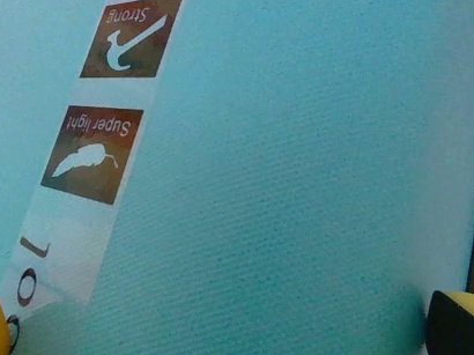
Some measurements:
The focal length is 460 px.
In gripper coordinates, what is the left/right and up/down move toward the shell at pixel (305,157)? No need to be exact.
right: 0.02 meters, up: 0.03 meters
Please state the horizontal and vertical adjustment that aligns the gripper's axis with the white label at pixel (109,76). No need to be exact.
left: 0.03 meters, up: 0.04 meters
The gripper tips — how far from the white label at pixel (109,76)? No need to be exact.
around 0.07 meters
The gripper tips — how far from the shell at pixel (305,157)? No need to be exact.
around 0.04 meters
